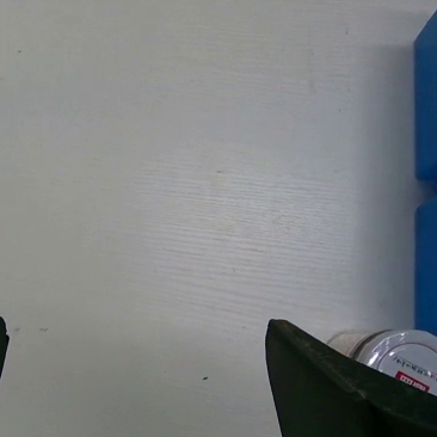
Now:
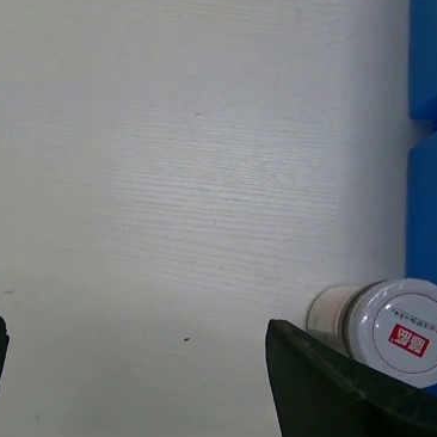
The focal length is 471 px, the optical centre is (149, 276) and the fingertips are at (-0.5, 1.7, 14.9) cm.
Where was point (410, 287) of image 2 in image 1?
[412, 337]
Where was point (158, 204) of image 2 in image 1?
[181, 253]
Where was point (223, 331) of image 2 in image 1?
[240, 371]
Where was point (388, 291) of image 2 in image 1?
[391, 340]
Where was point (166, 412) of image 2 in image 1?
out of view
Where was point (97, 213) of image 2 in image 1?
[125, 259]
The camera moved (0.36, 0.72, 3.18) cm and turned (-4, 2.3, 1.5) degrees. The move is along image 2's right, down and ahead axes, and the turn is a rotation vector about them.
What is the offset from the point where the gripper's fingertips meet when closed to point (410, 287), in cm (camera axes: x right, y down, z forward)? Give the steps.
In image 1: (412, 337)
Lens distortion: small
Corrected for the turn = (412, 337) rotated by (4, -2.3, -1.5) degrees = (387, 296)
Disparity in x = 387 − 410 = -23 px
Pixels from centre = 387 − 149 = 238 px
Depth = (focal length × move right − pixels from centre × move ahead) ÷ disparity = (471 × 0.36 − 238 × 3.18) ÷ (-23) = (169.56 − 756.84) ÷ (-23) = -587.28 ÷ (-23) = 25.5 cm
Right of the camera ≈ 14.3 cm
Down from the camera ≈ 0.6 cm
From the fingertips = (right, down, depth) − fingertips = (14.3, 0.6, 25.5) − (-0.5, 1.7, 14.9) = (14.8, -1.1, 10.6) cm
Between the fingers? no
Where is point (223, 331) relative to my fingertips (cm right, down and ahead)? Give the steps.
In image 1: (240, 371)
Lens distortion: small
Corrected for the turn = (240, 371) rotated by (4, -2.3, -1.5) degrees = (222, 335)
Disparity in y = 335 − 331 = 4 px, too small to triangulate
Estimated depth ≈ 35.4 cm
Right of the camera = (x − centre x) × depth ÷ focal length = (223 − 149) × 35.4 ÷ 471 = 5.6 cm
Down from the camera = (y − centre y) × depth ÷ focal length = (331 − 276) × 35.4 ÷ 471 = 4.1 cm
From the fingertips = (right, down, depth) − fingertips = (5.6, 4.1, 35.4) − (-0.5, 1.7, 14.9) = (6.1, 2.4, 20.5) cm
Between the fingers? no
